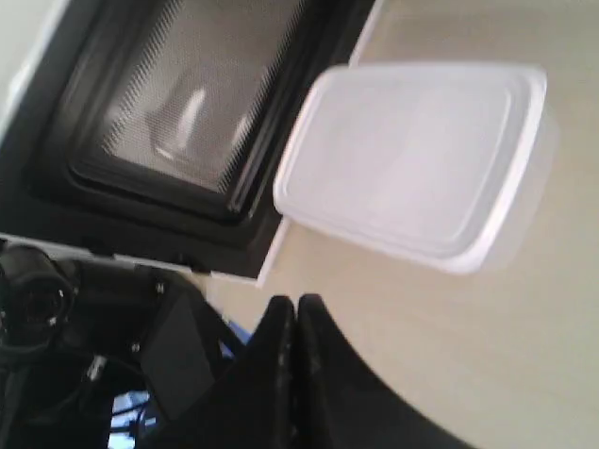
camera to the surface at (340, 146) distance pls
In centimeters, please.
36.7cm

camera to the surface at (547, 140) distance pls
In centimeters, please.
31.0cm

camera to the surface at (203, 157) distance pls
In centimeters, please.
39.4cm

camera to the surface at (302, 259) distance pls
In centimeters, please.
43.5cm

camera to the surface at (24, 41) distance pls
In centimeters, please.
29.1cm

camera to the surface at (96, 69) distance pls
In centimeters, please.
32.0cm

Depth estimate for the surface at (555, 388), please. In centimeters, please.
27.1cm

